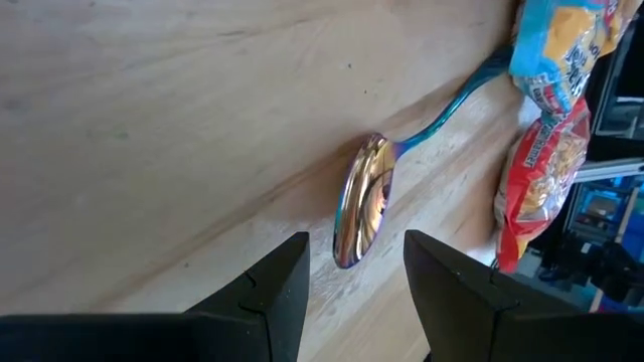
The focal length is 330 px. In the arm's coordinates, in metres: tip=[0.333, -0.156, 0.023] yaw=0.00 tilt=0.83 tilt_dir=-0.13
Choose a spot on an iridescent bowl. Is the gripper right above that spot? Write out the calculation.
Iridescent bowl: pixel (359, 213)
Spot straight below the gripper: (306, 217)
Offset right in the picture ≈ 0.013 m
Offset up in the picture ≈ 0.002 m
Picture right, in the arm's axes = (cos(yaw), sin(yaw)) = (cos(0.00), sin(0.00)) = (1.000, 0.000)
Picture up, in the arm's axes = (-sin(yaw), cos(yaw)) = (0.000, 1.000)
Move = offset right * picture right + offset up * picture up = 0.013 * (1.000, 0.000) + 0.002 * (0.000, 1.000) = (0.013, 0.002) m
New position = tip + move = (0.333, -0.156) + (0.013, 0.002) = (0.346, -0.154) m
Distance to move = sqrt(0.013^2 + 0.002^2) = 0.013 m
Lined up (within 0.02 m)? 0.013 < 0.02, so yes
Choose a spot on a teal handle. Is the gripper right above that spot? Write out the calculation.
Teal handle: pixel (458, 99)
Spot straight below the gripper: (306, 217)
Offset right in the picture ≈ 0.112 m
Offset up in the picture ≈ 0.029 m
Picture right, in the arm's axes = (cos(yaw), sin(yaw)) = (cos(0.00), sin(0.00)) = (1.000, 0.000)
Picture up, in the arm's axes = (-sin(yaw), cos(yaw)) = (0.000, 1.000)
Move = offset right * picture right + offset up * picture up = 0.112 * (1.000, 0.000) + 0.029 * (0.000, 1.000) = (0.112, 0.029) m
New position = tip + move = (0.333, -0.156) + (0.112, 0.029) = (0.445, -0.127) m
Distance to move = sqrt(0.112^2 + 0.029^2) = 0.116 m
Lined up (within 0.02 m)? 0.116 >= 0.02, so no
